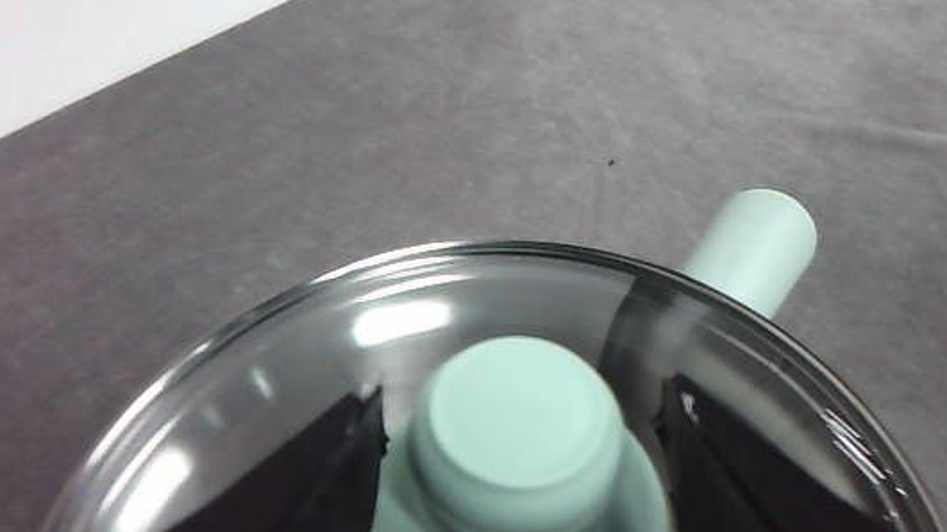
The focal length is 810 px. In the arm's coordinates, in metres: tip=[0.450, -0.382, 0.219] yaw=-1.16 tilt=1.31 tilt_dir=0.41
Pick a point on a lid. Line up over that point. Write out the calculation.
Lid: at (381, 320)
Spot straight below the gripper: (530, 404)
Error right in the picture: about -0.036 m
Error up in the picture: about 0.056 m
Picture right, in the arm's axes = (cos(yaw), sin(yaw)) = (cos(-1.16), sin(-1.16)) = (0.399, -0.917)
Picture up, in the arm's axes = (-sin(yaw), cos(yaw)) = (0.917, 0.399)
Move = error right * picture right + error up * picture up = -0.036 * (0.399, -0.917) + 0.056 * (0.917, 0.399) = (0.037, 0.055) m
Goal = tip + move = (0.450, -0.382) + (0.037, 0.055) = (0.487, -0.327) m
Length of the move = sqrt(0.037^2 + 0.055^2) = 0.066 m
Already lined up (within 0.02 m)? 0.066 >= 0.02, so no
